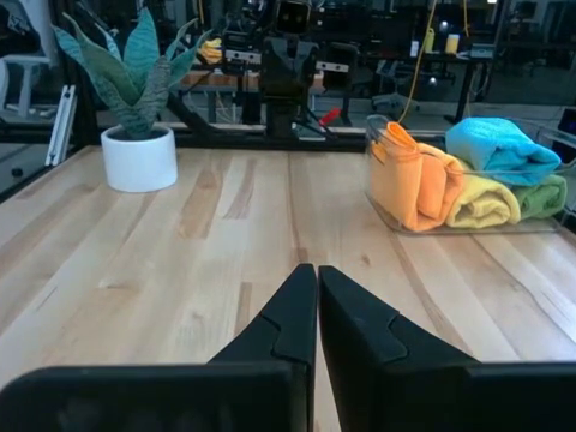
If the plush yellow towel near (486, 205) were pushed a little toward the left edge of the frame, would it get farther from the centre? no
Suppose the blue towel near (486, 139) and a cup placed at the exact middle of the image trade positions. Which way does the cup travel, right or left? right
Sharing only one half of the picture, right or left, which half would mostly leave out the blue towel near (486, 139)? left
